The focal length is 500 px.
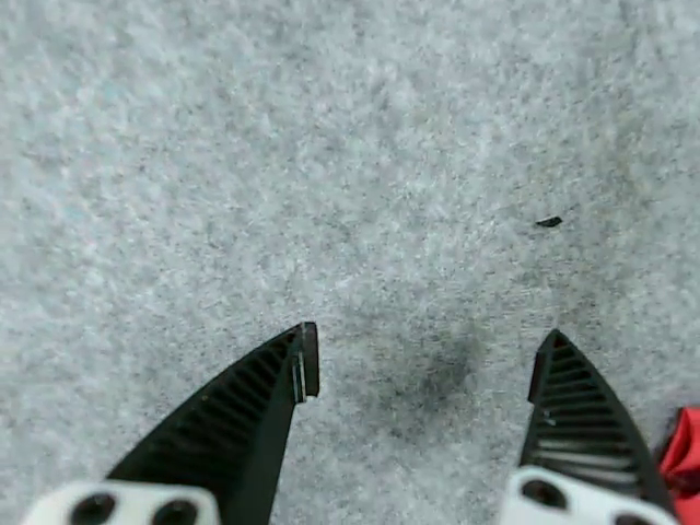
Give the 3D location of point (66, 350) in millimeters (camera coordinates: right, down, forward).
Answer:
(-87, 30, 161)

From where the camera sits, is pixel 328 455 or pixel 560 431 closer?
pixel 560 431

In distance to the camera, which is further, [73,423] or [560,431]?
[73,423]

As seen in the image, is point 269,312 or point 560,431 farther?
point 269,312

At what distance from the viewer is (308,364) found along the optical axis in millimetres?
125

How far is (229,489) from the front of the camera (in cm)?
8.0

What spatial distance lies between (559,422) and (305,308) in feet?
0.28

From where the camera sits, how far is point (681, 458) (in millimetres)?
171

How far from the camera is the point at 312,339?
12.7cm

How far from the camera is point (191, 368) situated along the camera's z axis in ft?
0.53

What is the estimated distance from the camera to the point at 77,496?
72 millimetres

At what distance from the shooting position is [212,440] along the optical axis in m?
0.09

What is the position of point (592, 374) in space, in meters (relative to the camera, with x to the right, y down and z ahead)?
(0.053, 0.024, 0.103)

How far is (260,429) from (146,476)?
0.02 m

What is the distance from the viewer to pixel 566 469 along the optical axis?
82mm

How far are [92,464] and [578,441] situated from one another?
0.513ft

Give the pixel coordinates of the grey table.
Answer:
(328, 131)

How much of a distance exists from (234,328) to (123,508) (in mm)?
88
